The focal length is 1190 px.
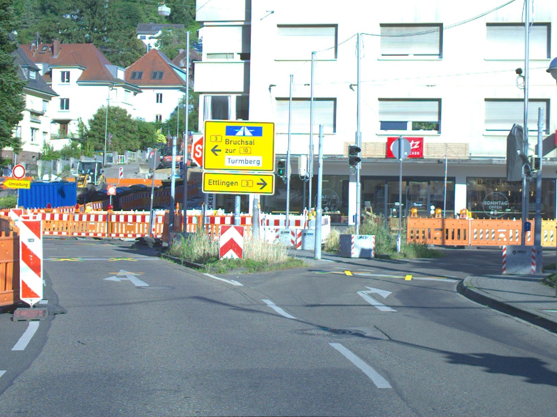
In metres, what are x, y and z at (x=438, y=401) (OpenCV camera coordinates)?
(1.25, 1.49, 9.32)

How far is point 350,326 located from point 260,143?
44.8ft

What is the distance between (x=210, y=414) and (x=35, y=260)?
292 inches

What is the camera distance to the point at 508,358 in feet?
39.6

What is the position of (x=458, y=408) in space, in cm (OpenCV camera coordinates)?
(136, 151, 908)

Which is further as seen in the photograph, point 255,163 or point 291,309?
point 255,163

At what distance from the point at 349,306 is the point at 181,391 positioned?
858 centimetres

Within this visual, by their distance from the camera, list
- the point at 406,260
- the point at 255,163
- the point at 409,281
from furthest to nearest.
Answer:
1. the point at 406,260
2. the point at 255,163
3. the point at 409,281

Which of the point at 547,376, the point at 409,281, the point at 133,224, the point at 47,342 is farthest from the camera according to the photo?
the point at 133,224

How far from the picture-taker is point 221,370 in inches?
423

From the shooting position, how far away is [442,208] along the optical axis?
47.7 metres

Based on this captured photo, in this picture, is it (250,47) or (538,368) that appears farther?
(250,47)

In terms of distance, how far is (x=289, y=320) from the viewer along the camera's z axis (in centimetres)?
1556

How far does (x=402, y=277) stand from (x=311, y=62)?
25079 mm

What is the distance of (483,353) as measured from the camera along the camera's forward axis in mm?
12448

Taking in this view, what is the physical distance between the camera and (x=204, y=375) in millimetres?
10446

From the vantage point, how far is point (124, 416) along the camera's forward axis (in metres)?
8.49

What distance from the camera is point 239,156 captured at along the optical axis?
28.2 m

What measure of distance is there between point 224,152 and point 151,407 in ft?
64.3

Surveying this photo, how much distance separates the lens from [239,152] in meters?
28.2

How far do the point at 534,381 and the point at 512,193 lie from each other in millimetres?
37451

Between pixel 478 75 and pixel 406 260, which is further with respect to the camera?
pixel 478 75

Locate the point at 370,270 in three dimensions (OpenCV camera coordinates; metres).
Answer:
(2.07, 1.39, 26.82)
